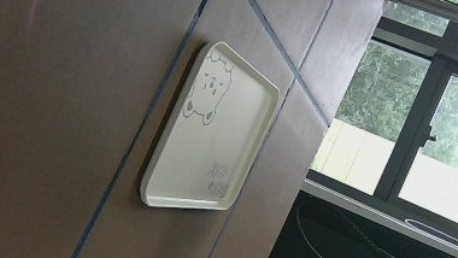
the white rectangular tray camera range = 0.797 m
